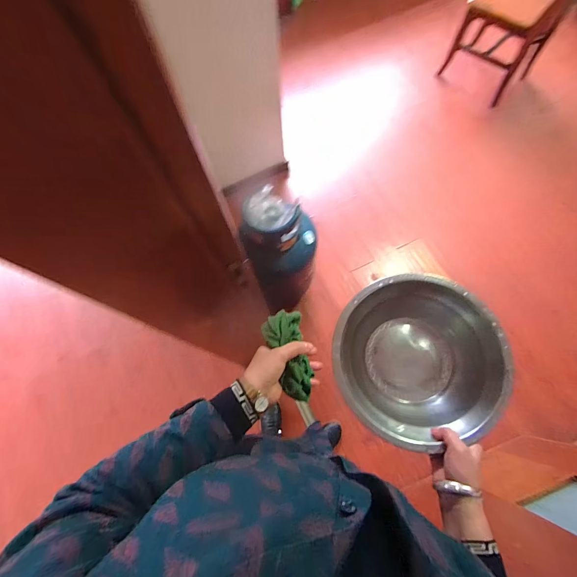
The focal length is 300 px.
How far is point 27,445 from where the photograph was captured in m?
1.159

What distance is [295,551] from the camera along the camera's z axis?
0.578 ft

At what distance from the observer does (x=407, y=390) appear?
0.534m

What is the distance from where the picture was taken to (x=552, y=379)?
49.48 inches

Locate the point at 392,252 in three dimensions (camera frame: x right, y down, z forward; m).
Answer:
(0.497, -0.170, 1.450)

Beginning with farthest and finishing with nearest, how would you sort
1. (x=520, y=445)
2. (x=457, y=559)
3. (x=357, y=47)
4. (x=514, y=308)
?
(x=357, y=47) → (x=514, y=308) → (x=520, y=445) → (x=457, y=559)

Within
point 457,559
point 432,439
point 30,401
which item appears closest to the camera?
point 457,559

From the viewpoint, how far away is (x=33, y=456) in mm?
1149

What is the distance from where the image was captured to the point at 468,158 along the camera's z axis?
160.4 cm

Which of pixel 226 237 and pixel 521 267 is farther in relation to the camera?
pixel 521 267

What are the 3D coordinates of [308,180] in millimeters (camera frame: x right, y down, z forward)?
(107, -569, 1592)

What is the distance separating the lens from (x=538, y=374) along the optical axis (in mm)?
1292

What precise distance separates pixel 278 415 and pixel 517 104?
1.880 meters

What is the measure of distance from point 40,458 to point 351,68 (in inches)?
89.20

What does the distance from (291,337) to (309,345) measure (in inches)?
1.17

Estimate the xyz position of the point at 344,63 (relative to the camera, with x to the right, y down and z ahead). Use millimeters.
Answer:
(305, -1225, 1645)

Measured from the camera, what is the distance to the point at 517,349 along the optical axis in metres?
1.380

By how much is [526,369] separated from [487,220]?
742mm

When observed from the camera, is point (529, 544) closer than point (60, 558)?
No

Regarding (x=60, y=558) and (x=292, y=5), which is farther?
(x=292, y=5)

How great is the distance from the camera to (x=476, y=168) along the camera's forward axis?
159.9 centimetres

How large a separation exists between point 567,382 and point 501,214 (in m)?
0.819

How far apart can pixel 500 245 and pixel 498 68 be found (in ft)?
2.730
